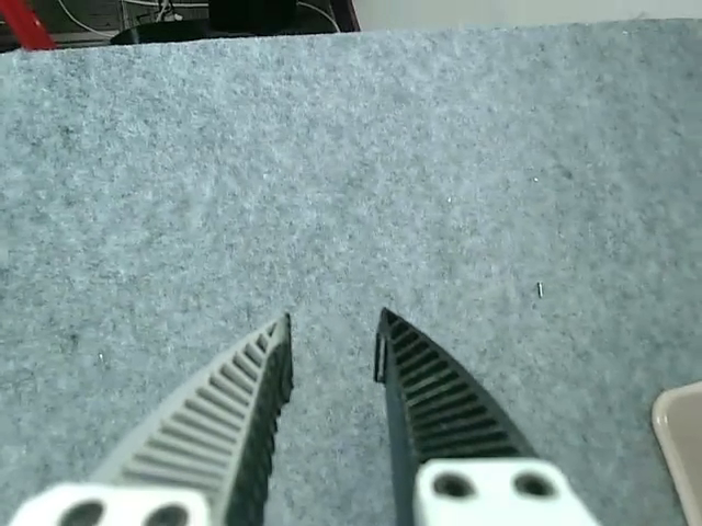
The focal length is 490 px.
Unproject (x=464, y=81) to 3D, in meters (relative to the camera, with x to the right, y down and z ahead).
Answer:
(0.071, -0.114, 0.308)

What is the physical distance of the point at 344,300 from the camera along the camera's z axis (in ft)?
0.829

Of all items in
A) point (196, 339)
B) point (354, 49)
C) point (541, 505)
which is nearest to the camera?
point (541, 505)

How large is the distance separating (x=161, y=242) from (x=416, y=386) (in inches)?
6.87

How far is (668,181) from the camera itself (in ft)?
1.066

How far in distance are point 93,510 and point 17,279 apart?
189 millimetres

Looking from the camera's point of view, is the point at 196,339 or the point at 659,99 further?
the point at 659,99

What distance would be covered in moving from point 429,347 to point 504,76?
0.840ft

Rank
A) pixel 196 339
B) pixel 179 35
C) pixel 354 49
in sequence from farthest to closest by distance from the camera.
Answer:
pixel 179 35 → pixel 354 49 → pixel 196 339

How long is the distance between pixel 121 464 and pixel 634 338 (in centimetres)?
29.4

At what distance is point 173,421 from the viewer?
0.303ft

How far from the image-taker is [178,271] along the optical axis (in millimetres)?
238

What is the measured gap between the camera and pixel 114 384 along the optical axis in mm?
220

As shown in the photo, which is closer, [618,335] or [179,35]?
[618,335]

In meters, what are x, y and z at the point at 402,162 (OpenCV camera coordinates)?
(0.030, -0.059, 0.283)

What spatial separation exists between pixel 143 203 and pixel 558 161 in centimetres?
24.3

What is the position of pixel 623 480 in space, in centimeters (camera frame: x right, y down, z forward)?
(15.1, 11.9, 27.4)

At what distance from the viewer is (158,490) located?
0.247 feet

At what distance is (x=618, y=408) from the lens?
28.2cm

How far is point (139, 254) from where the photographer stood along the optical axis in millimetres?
236

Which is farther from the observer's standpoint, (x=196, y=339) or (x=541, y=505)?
(x=196, y=339)

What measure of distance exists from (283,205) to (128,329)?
0.096 m

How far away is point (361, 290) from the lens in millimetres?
256
